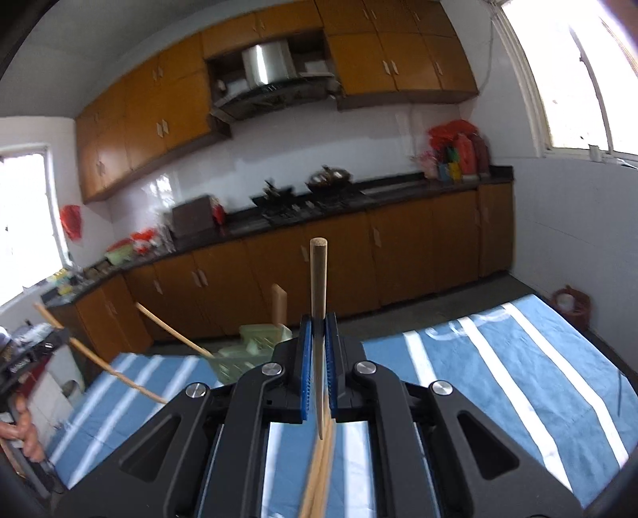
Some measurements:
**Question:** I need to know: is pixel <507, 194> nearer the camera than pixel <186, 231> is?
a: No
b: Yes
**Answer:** b

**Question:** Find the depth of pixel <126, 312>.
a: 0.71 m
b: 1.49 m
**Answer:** b

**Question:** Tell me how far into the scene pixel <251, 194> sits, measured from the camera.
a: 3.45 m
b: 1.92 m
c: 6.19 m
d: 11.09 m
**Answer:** b

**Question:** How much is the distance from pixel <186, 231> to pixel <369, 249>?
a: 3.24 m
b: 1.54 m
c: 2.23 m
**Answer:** b

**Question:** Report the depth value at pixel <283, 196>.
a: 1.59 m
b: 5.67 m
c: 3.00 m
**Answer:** a

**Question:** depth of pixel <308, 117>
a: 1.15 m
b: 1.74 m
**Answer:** b

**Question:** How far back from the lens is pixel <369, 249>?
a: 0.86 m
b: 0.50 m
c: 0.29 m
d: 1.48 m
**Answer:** d

